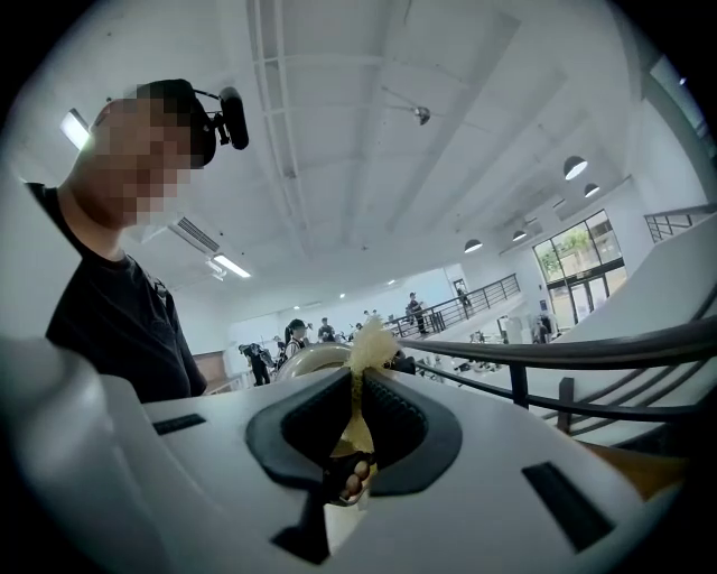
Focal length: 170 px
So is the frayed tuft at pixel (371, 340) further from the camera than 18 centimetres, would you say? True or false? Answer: false
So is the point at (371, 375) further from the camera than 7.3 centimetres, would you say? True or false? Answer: true
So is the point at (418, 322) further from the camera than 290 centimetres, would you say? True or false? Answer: true
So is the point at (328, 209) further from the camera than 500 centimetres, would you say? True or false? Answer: false
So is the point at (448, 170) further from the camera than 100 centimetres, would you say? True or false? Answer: true
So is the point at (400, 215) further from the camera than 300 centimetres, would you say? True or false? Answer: true
